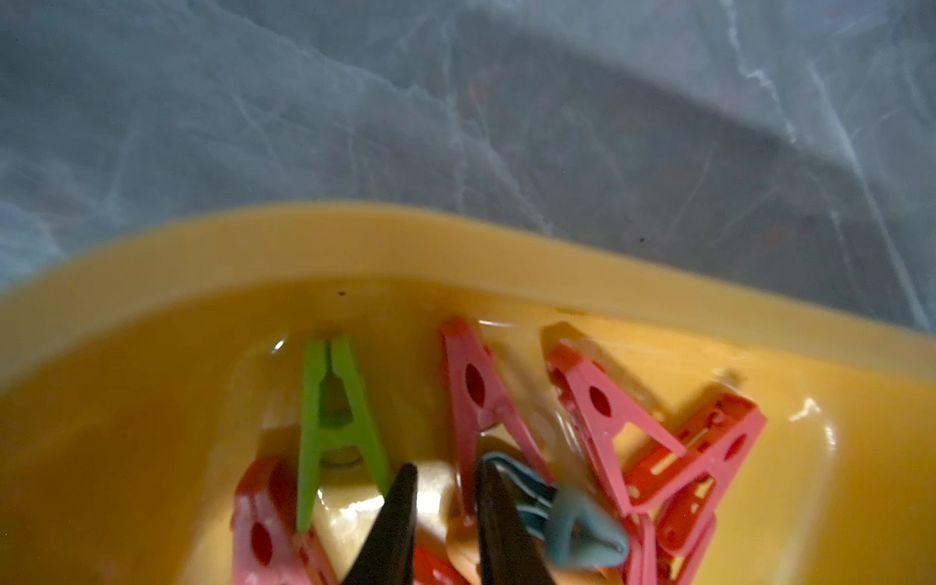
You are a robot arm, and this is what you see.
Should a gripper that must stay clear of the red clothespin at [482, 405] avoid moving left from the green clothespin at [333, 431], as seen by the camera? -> no
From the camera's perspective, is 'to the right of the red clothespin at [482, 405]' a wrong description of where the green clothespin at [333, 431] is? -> yes
